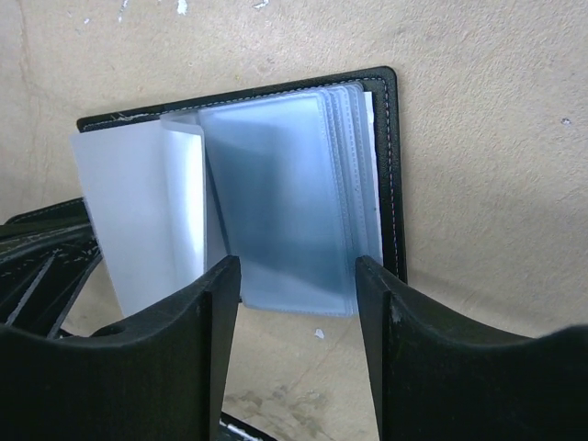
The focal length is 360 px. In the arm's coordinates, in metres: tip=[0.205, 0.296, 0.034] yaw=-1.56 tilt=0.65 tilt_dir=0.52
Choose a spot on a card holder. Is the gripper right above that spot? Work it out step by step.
Card holder: at (287, 181)
Where the gripper would land: (304, 256)
Offset right in the picture ≈ -0.008 m
Offset up in the picture ≈ 0.033 m
Picture right, in the arm's axes = (cos(yaw), sin(yaw)) = (cos(-1.56), sin(-1.56)) = (0.011, -1.000)
Picture up, in the arm's axes = (-sin(yaw), cos(yaw)) = (1.000, 0.011)
Move = offset right × picture right + offset up × picture up = -0.008 × (0.011, -1.000) + 0.033 × (1.000, 0.011) = (0.033, 0.008) m
New position = tip + move = (0.205, 0.296) + (0.033, 0.008) = (0.238, 0.304) m
Length of the move = √(0.033² + 0.008²) = 0.034 m
Lined up (within 0.02 m)? 0.034 ≥ 0.02, so no
